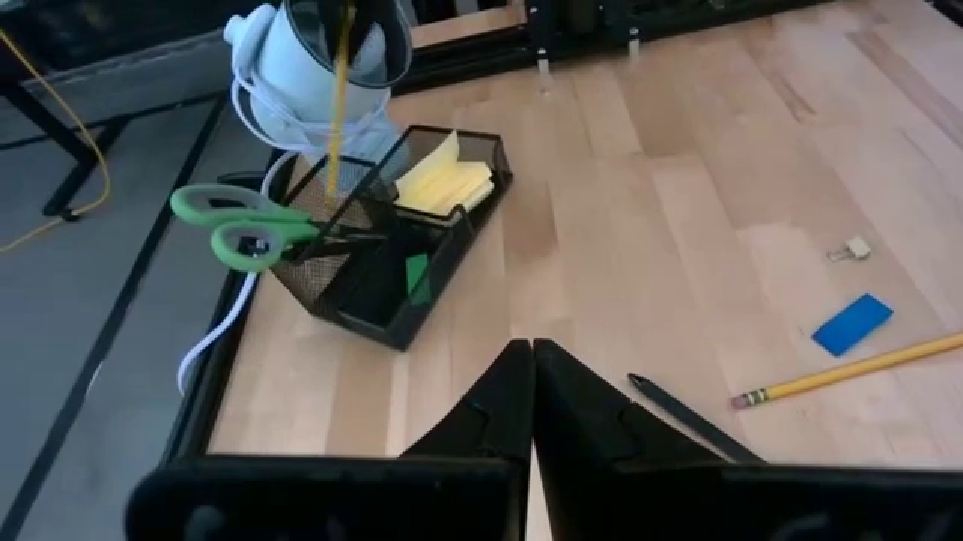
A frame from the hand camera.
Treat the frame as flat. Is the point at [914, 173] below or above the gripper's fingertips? above
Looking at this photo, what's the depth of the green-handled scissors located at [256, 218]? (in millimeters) 331
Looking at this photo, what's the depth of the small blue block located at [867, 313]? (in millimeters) 320
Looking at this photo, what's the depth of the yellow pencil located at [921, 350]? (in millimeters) 301
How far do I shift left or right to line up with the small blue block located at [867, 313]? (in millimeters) right 242
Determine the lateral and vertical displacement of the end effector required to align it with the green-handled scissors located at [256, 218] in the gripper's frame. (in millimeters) left 168, down 21
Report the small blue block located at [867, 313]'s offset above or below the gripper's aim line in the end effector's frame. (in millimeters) down 78
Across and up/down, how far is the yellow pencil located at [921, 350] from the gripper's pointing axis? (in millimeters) right 261, down 92
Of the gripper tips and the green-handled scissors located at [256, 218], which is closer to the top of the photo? the green-handled scissors located at [256, 218]
